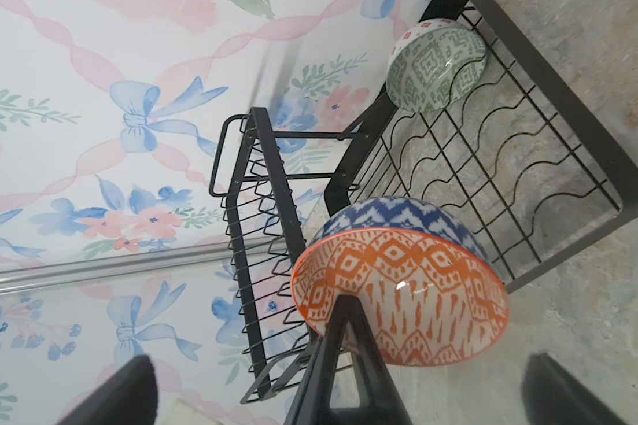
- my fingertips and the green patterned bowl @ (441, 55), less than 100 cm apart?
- Yep.
